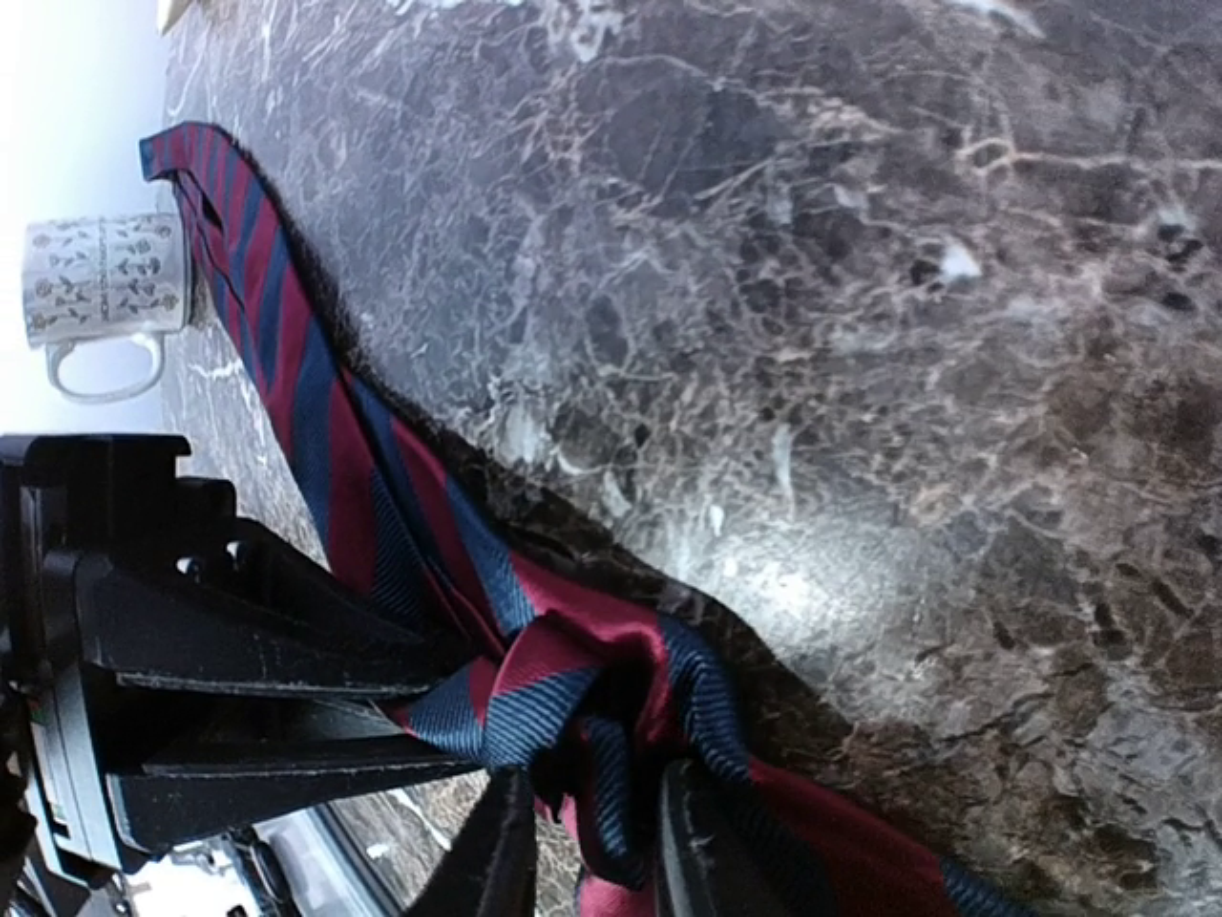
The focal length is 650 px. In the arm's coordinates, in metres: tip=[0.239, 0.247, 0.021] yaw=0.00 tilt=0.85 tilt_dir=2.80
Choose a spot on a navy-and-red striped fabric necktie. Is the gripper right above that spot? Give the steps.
Navy-and-red striped fabric necktie: at (405, 535)
Going straight down, the gripper lands at: (595, 791)
Gap right in the image ~ -0.068 m
Gap up in the image ~ 0.026 m
Image right, in the arm's axes = (cos(yaw), sin(yaw)) = (cos(0.00), sin(0.00)) = (1.000, 0.000)
Image up, in the arm's axes = (-sin(yaw), cos(yaw)) = (0.000, 1.000)
Move = gap right * image right + gap up * image up = -0.068 * (1.000, 0.000) + 0.026 * (0.000, 1.000) = (-0.068, 0.026) m
Target = tip + move = (0.239, 0.247) + (-0.068, 0.026) = (0.171, 0.273) m
Length of the move = sqrt((-0.068)**2 + 0.026**2) = 0.073 m
Lined up (within 0.02 m)? 0.073 >= 0.02, so no
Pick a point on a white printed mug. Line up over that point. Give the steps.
White printed mug: at (107, 277)
Going straight down, the gripper lands at: (595, 791)
Gap right in the image ~ -0.392 m
Gap up in the image ~ 0.122 m
Image right, in the arm's axes = (cos(yaw), sin(yaw)) = (cos(0.00), sin(0.00)) = (1.000, 0.000)
Image up, in the arm's axes = (-sin(yaw), cos(yaw)) = (0.000, 1.000)
Move = gap right * image right + gap up * image up = -0.392 * (1.000, 0.000) + 0.122 * (0.000, 1.000) = (-0.392, 0.122) m
Target = tip + move = (0.239, 0.247) + (-0.392, 0.122) = (-0.153, 0.369) m
Length of the move = sqrt((-0.392)**2 + 0.122**2) = 0.411 m
Already lined up (within 0.02 m)? 0.411 >= 0.02, so no
